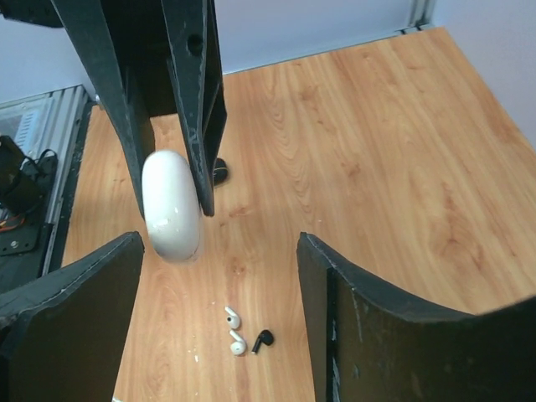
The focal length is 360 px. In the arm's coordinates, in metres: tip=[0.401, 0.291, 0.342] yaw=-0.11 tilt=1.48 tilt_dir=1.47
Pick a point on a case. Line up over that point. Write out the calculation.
Case: pixel (170, 205)
Where the gripper would land: (270, 371)
Error right in the picture: about -0.018 m
Error up in the picture: about 0.013 m
Picture right, in the arm's axes = (cos(yaw), sin(yaw)) = (cos(-0.11), sin(-0.11)) = (0.994, -0.110)
Picture up, in the arm's axes = (-sin(yaw), cos(yaw)) = (0.110, 0.994)
Move = error right * picture right + error up * picture up = -0.018 * (0.994, -0.110) + 0.013 * (0.110, 0.994) = (-0.016, 0.015) m
Target = tip + move = (0.401, 0.291) + (-0.016, 0.015) = (0.385, 0.306) m
Length of the move = sqrt((-0.016)^2 + 0.015^2) = 0.022 m
Lined up to begin with (within 0.02 m)? 0.022 >= 0.02, so no
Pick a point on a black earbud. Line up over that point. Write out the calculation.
Black earbud: pixel (262, 339)
Where the gripper would land: (270, 371)
Error right in the picture: about -0.008 m
Error up in the picture: about 0.034 m
Picture right, in the arm's axes = (cos(yaw), sin(yaw)) = (cos(-0.11), sin(-0.11)) = (0.994, -0.110)
Picture up, in the arm's axes = (-sin(yaw), cos(yaw)) = (0.110, 0.994)
Move = error right * picture right + error up * picture up = -0.008 * (0.994, -0.110) + 0.034 * (0.110, 0.994) = (-0.004, 0.035) m
Target = tip + move = (0.401, 0.291) + (-0.004, 0.035) = (0.397, 0.326) m
Length of the move = sqrt((-0.004)^2 + 0.035^2) = 0.035 m
Lined up to begin with (within 0.02 m)? 0.035 >= 0.02, so no
